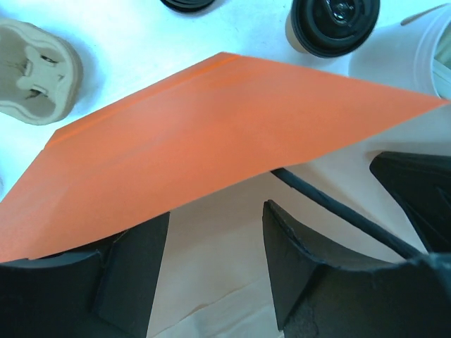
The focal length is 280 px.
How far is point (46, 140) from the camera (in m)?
0.394
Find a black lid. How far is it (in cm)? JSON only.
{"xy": [331, 28], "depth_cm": 27.0}
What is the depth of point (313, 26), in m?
0.267
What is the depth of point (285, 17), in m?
0.360
